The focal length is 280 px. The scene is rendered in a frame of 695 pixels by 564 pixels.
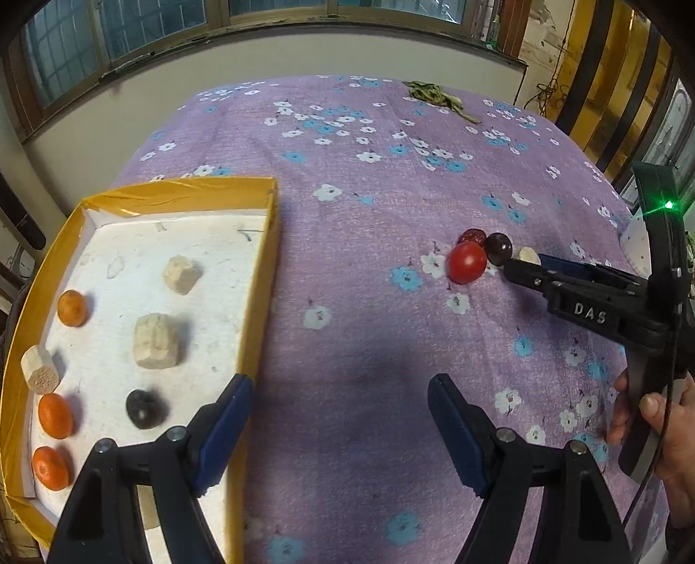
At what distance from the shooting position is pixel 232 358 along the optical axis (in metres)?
0.162

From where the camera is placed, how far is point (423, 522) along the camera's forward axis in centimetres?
11.2

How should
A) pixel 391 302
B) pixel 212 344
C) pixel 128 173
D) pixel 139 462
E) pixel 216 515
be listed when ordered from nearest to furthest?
1. pixel 139 462
2. pixel 216 515
3. pixel 212 344
4. pixel 391 302
5. pixel 128 173

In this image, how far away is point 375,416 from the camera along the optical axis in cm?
14.9

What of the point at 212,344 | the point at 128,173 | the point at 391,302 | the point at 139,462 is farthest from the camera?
the point at 128,173

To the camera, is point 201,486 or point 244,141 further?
point 244,141

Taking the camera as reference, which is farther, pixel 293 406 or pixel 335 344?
pixel 335 344

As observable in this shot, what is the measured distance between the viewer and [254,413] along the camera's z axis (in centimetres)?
14.5

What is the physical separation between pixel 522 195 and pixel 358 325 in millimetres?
266

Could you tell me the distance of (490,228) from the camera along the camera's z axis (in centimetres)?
23.9

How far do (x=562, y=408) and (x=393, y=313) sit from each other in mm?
156

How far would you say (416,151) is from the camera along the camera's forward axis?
0.298m

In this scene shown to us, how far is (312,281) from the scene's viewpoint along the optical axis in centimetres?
19.8

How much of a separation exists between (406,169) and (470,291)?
15.3cm

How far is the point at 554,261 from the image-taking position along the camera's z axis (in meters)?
0.195

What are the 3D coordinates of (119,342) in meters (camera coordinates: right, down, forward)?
(-0.171, 0.042, 0.154)

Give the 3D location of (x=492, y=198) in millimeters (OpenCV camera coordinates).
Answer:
(158, -94, 267)

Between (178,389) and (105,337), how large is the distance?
8.6 centimetres

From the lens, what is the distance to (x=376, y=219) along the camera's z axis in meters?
0.230

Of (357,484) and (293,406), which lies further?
(293,406)

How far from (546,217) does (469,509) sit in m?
0.308

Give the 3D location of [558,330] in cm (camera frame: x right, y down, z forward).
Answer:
(18.0, 3.8, 18.5)
